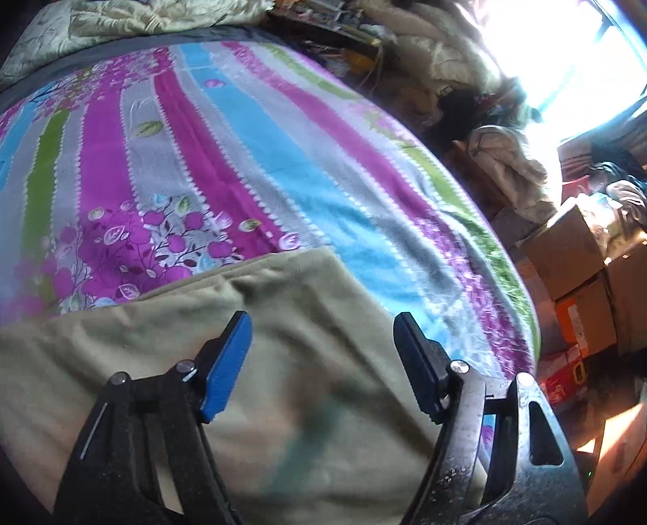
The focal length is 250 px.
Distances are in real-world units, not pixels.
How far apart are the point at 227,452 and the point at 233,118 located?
32.5 cm

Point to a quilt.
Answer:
(121, 24)

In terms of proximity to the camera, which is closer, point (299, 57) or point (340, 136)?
point (340, 136)

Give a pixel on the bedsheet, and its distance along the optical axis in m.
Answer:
(259, 161), 0.233 m

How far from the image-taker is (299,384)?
0.139 metres

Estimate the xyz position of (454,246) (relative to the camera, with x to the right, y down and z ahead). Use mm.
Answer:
(162, -12, 269)

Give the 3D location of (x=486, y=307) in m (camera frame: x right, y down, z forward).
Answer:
(0.196, 0.060, 0.240)

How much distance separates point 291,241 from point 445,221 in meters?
0.205

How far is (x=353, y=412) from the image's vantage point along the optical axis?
135mm

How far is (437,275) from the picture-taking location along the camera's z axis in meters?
0.239

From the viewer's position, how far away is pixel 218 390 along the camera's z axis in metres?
0.070

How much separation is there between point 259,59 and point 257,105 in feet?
0.834

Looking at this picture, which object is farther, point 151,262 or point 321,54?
point 321,54

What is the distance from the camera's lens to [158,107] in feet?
0.745

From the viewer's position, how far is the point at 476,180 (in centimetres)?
75.9

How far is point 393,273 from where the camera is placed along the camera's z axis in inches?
8.81

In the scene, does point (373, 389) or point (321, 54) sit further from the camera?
point (321, 54)

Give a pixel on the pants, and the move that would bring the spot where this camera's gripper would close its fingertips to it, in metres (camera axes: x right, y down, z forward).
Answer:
(283,343), offset (-0.023, 0.021, 0.020)

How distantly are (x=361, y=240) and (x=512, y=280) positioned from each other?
9.99 inches

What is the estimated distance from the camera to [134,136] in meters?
0.191
